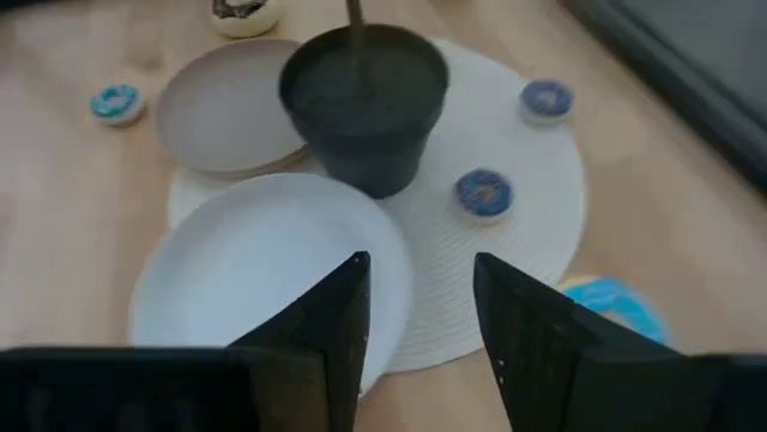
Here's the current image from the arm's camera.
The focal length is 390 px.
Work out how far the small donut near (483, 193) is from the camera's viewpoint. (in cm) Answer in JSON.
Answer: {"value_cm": 31.5}
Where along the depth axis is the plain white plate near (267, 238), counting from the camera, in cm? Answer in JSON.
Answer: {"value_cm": 31.7}
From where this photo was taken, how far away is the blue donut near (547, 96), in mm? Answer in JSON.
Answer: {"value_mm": 370}
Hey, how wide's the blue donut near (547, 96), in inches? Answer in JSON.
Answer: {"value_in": 1.8}
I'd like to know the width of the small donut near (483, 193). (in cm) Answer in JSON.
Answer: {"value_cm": 4.6}
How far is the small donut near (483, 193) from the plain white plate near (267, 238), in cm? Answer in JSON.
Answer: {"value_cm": 18.0}
